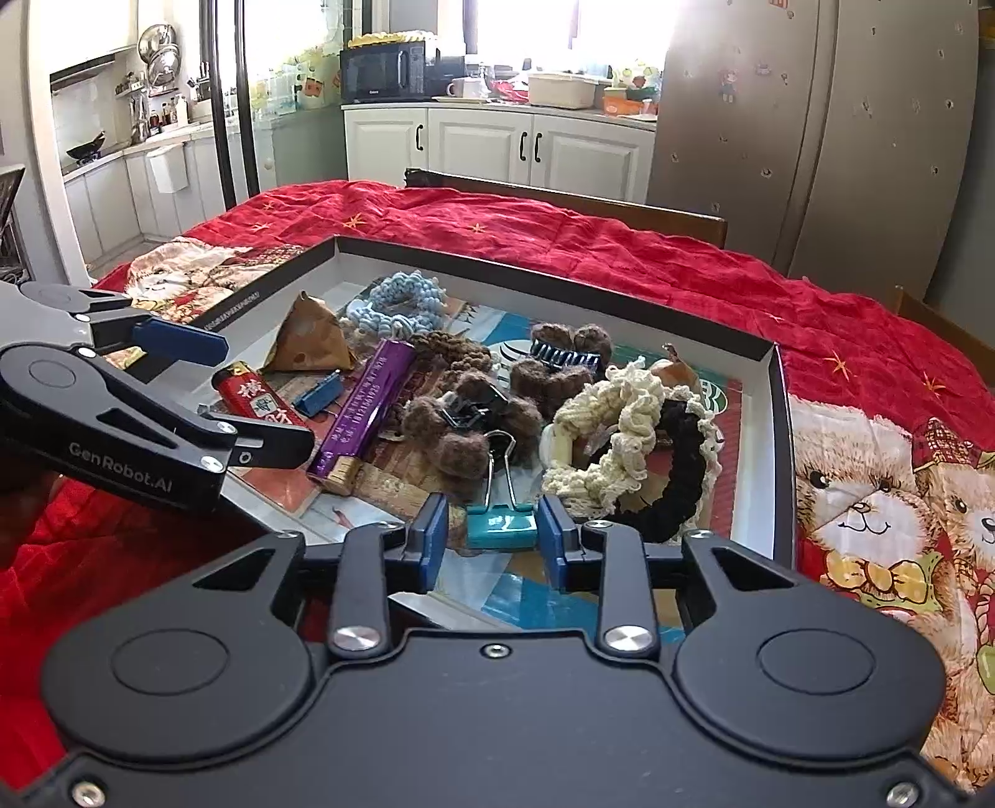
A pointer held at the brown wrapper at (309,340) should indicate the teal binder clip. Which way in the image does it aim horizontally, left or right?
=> Right.
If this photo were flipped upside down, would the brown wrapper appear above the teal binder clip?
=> No.
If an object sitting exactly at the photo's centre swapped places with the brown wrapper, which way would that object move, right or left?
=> Left.
